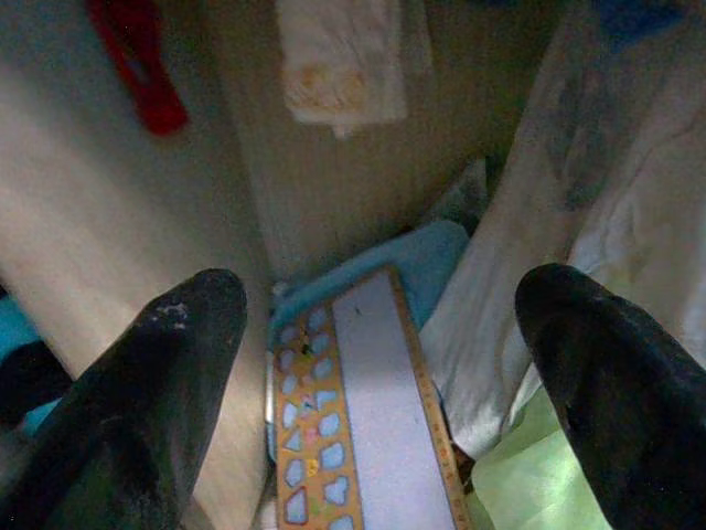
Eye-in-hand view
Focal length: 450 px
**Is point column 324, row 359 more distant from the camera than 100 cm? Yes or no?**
No

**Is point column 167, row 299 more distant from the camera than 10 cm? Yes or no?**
No

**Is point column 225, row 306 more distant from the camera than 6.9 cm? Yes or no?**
Yes

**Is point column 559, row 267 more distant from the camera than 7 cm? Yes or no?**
Yes

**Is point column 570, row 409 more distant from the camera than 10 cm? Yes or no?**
No

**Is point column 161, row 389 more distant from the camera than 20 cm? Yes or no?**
No

